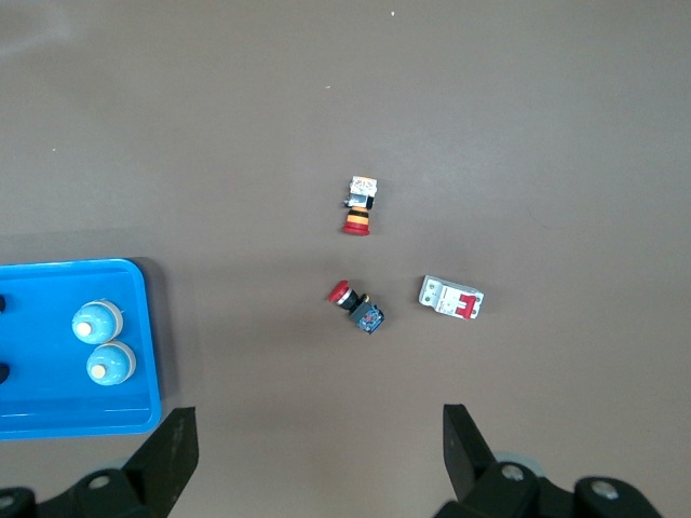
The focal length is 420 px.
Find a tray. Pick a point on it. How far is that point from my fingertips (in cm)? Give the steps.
Where the fingertips would meet: pixel (320, 412), depth ≈ 16.4 cm
Tray: pixel (49, 396), depth ≈ 64.8 cm
Ahead = object depth − fingertip depth = 64.8 − 16.4 = 48.4 cm
Right of the fingertips ≈ -45.7 cm
Down from the fingertips ≈ 15.3 cm
Distance = √(ahead² + right² + down²) = √(48.4² + (-45.7)² + 15.3²) = 68.3 cm
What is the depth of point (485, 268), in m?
0.591
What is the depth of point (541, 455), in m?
0.623
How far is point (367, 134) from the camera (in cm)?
57.6
